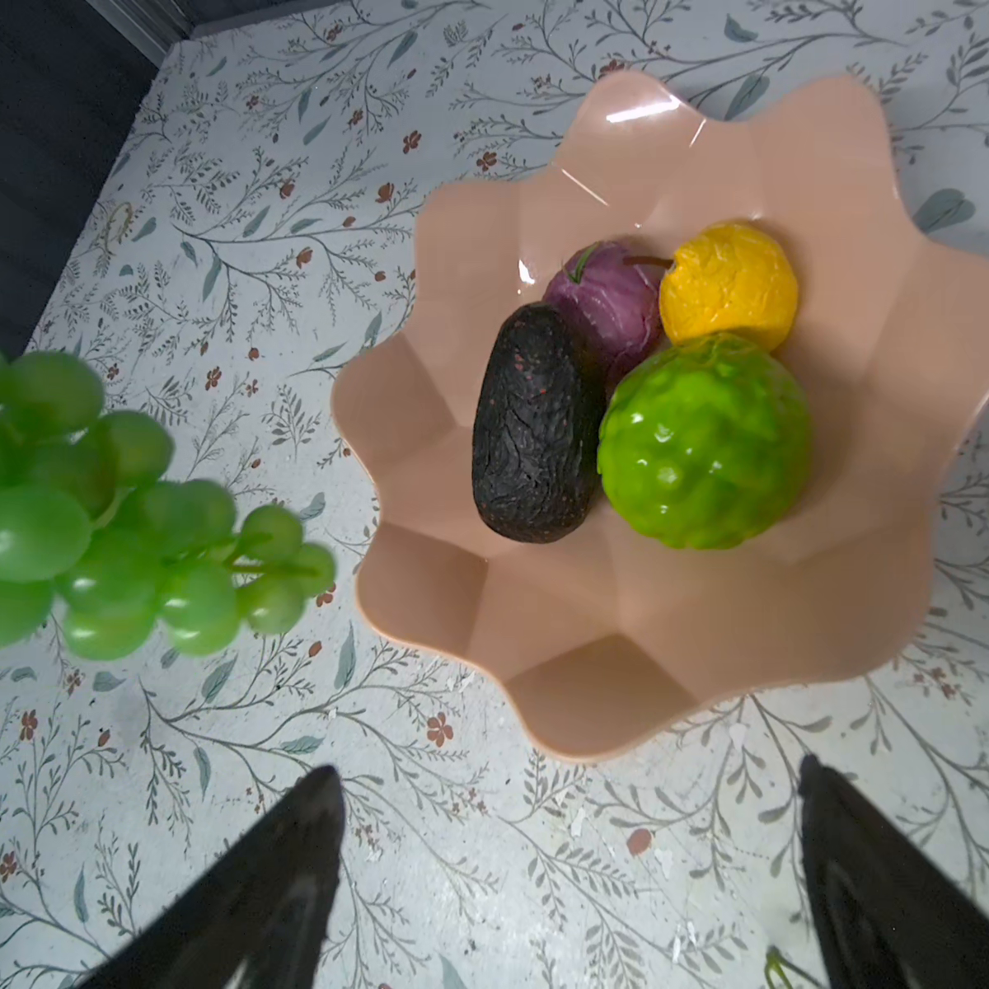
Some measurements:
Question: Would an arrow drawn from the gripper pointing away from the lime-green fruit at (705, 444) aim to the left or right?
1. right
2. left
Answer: 2

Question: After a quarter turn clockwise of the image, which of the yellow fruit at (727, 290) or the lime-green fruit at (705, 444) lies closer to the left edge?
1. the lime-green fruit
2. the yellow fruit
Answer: 1

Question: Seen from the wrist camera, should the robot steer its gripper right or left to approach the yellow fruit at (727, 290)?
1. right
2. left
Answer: 1

